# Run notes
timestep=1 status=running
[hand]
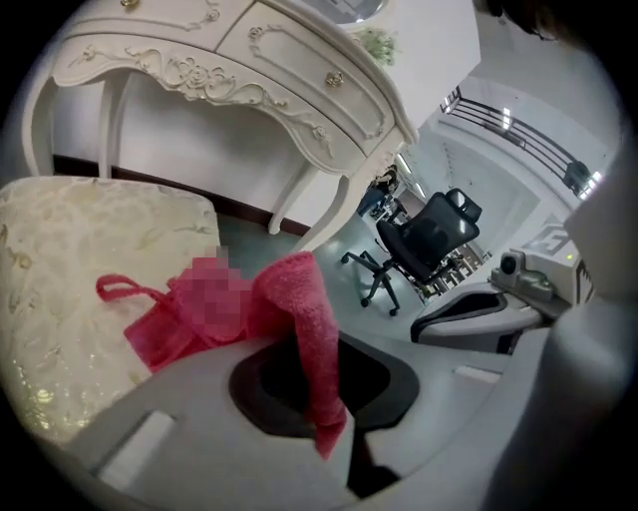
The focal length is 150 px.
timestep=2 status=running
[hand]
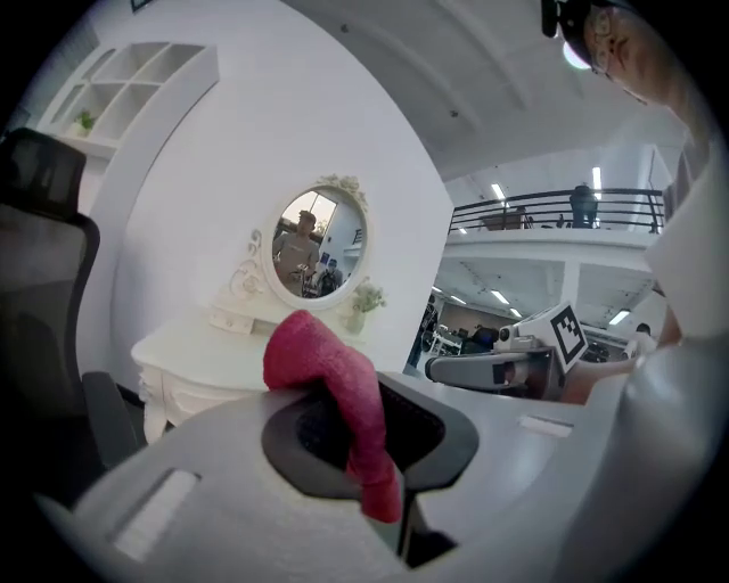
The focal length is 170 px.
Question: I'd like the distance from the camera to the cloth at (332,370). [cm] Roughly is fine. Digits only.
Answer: 8

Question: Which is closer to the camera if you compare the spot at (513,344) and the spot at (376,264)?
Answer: spot at (513,344)

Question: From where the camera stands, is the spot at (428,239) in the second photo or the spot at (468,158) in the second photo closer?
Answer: spot at (428,239) in the second photo

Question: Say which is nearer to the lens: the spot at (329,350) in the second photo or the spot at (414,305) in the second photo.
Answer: spot at (329,350) in the second photo

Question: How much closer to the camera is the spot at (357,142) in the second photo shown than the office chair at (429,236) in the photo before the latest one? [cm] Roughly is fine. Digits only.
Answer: 24

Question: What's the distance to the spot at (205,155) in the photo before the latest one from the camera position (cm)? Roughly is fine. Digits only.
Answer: 52

